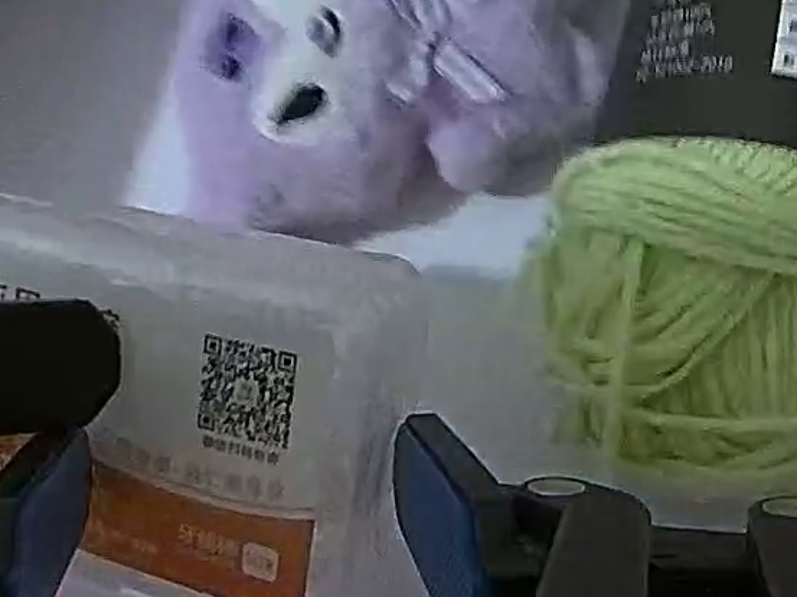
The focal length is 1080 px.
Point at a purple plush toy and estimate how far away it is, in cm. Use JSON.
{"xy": [339, 51], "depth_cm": 23.4}
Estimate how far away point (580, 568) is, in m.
0.082
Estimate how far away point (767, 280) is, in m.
0.152
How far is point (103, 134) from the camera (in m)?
0.295
